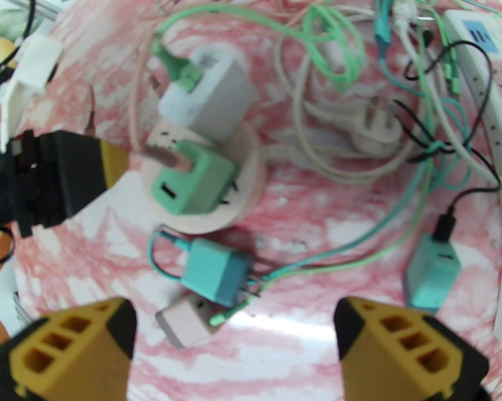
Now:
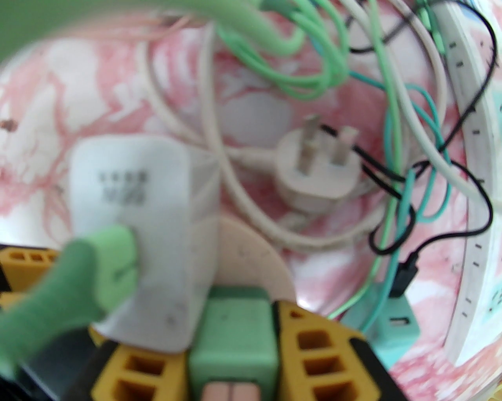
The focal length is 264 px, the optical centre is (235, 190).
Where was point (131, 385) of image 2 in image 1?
on the gripper
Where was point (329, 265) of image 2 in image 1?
[403, 218]
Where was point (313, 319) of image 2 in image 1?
on the gripper
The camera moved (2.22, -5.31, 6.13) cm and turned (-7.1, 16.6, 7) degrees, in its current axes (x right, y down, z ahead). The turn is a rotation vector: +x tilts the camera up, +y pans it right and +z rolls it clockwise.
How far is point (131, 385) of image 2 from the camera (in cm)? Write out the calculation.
Match in image 1: it moves with the camera, so can't triangulate
Depth by eye ≈ 4.4 cm
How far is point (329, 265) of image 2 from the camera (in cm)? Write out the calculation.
Match in image 1: (403, 218)
Lens distortion: too large to triangulate
Depth by eye ≈ 12.8 cm
